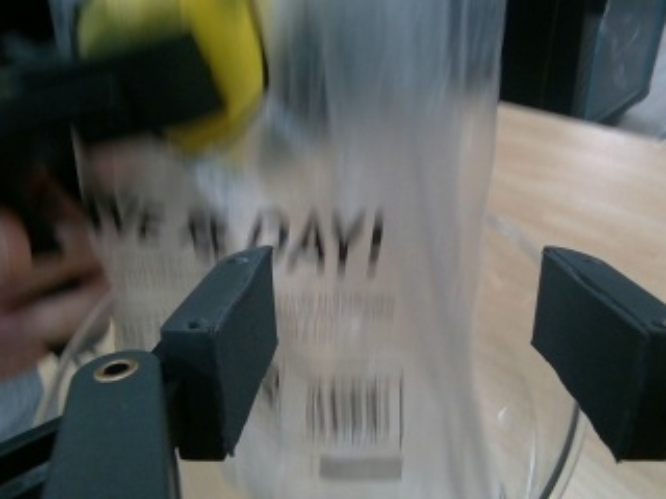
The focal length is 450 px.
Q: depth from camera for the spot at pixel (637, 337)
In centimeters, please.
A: Approximately 7 cm.
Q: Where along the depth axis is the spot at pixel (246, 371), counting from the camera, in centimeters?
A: 8 cm, roughly.
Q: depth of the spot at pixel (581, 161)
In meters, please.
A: Roughly 0.46 m.
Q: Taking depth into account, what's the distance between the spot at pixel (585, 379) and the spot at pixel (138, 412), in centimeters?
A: Just about 7 cm.
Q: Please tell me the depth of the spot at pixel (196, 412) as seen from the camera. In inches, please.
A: About 3 in from the camera.
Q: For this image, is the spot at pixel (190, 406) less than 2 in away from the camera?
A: nope
